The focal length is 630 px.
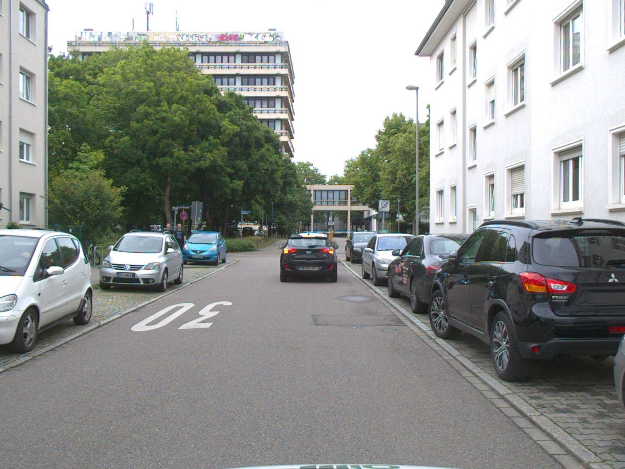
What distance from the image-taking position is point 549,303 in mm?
6040

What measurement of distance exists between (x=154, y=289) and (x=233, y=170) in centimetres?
3470

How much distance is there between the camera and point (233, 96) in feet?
183

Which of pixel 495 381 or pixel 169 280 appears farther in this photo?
pixel 169 280

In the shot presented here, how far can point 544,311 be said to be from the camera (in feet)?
19.7

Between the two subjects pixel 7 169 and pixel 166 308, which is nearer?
pixel 166 308

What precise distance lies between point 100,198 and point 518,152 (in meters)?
18.6

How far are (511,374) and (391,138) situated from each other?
63.2m

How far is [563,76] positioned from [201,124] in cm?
3998

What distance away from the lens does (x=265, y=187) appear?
175ft

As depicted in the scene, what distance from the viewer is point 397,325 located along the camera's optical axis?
10.3 m

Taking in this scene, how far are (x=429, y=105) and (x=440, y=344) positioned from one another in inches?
970

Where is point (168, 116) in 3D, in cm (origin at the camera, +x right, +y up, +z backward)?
(-1001, 785, -4395)

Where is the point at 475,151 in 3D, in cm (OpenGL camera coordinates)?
(646, 314, -2490)

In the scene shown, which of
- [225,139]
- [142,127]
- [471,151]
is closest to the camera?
[471,151]

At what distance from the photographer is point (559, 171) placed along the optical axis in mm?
15255

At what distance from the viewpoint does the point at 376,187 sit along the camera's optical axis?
71.7m

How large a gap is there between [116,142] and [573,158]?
3795cm

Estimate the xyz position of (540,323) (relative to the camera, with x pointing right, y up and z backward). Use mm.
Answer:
(2177, -815, -6028)

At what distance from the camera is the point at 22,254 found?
9.56m

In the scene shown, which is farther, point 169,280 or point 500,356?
point 169,280

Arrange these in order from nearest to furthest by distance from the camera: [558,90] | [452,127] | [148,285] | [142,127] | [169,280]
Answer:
[558,90] → [148,285] → [169,280] → [452,127] → [142,127]

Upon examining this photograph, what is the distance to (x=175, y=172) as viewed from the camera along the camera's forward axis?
4849 centimetres
